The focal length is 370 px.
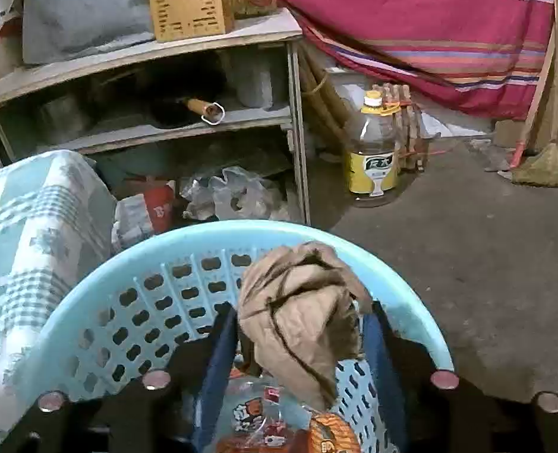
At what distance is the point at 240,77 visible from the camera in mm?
774

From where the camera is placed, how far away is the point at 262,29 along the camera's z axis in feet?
2.070

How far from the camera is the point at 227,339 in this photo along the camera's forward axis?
3.98 inches

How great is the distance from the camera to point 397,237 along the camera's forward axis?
3.159 feet

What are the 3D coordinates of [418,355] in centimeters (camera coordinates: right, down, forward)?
(3.5, 3.4, 8.6)

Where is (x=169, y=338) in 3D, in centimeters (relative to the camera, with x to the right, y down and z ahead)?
(-9.4, 9.5, 29.1)

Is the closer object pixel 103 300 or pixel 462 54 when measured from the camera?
pixel 103 300

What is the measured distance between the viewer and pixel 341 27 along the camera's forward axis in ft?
3.019

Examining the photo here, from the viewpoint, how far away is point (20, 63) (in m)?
0.797

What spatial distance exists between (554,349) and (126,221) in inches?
43.96

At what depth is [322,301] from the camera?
0.344 ft

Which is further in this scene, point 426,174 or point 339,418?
point 426,174

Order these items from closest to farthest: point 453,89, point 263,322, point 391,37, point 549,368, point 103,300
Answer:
point 263,322, point 103,300, point 549,368, point 391,37, point 453,89

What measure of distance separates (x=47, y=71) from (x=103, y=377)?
76.5 centimetres

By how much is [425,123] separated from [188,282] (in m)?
1.224

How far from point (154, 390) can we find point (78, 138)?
3.049 ft

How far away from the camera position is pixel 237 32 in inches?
24.97

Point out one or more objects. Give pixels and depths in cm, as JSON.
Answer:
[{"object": "crumpled brown paper wad", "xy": [297, 319], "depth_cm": 10.4}, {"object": "light-blue perforated basket", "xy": [106, 301], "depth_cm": 23.6}]
